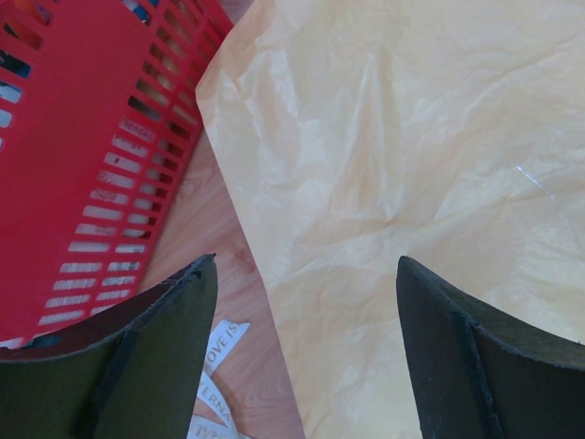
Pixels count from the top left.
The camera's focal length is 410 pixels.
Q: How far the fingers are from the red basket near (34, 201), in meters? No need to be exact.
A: 0.22 m.
